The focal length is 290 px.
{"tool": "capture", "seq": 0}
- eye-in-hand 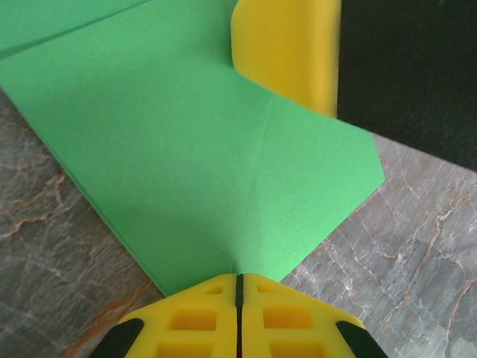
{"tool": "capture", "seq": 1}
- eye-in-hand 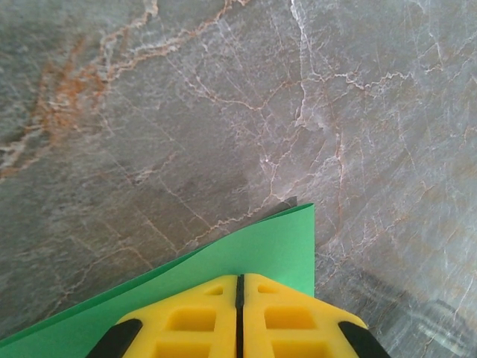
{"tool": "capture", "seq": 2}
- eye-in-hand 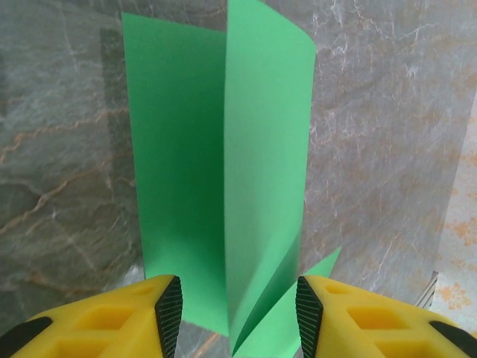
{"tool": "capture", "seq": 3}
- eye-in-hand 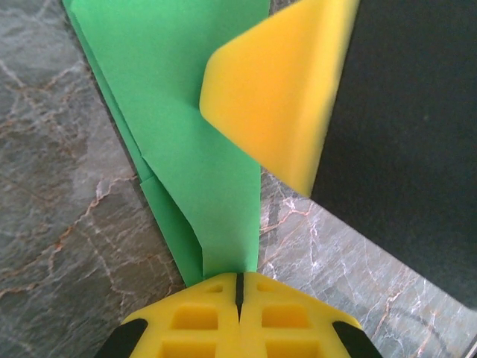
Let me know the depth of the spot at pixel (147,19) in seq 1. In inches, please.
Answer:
2.4 in
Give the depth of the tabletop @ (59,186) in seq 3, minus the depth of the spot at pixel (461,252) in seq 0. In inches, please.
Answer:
-4.3 in
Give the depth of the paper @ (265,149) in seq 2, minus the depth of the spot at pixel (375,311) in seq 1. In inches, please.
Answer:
-1.1 in
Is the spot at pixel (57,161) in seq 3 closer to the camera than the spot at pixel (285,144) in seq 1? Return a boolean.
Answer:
true
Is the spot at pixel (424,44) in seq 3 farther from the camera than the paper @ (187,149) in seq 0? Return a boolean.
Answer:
false
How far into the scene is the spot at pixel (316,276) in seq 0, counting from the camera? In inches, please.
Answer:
4.4 in
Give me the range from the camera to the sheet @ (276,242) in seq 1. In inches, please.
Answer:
3.7 in
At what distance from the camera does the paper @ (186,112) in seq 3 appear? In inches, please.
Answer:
2.9 in
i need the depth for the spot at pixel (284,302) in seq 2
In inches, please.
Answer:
6.9 in
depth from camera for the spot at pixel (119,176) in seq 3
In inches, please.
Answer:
2.7 in
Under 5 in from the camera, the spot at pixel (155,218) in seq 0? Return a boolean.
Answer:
true
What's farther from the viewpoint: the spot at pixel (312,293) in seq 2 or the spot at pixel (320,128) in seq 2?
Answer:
the spot at pixel (320,128) in seq 2
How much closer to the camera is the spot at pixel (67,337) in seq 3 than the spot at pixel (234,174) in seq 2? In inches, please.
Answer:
1.9 in
